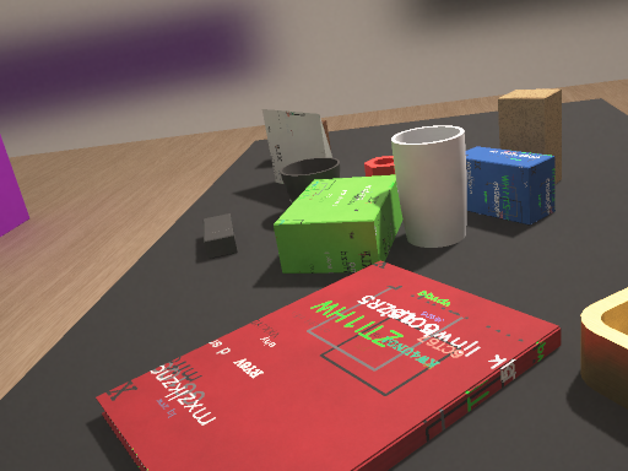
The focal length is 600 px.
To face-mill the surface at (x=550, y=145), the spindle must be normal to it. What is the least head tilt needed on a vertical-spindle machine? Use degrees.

90°.

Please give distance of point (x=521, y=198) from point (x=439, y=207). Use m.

0.073 m.

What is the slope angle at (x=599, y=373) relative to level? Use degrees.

90°.

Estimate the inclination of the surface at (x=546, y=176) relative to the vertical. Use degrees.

0°.

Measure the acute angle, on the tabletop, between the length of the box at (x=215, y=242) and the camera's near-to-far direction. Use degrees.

7°.

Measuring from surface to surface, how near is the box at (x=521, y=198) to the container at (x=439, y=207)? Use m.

0.027 m.

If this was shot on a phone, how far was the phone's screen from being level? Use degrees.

69°.

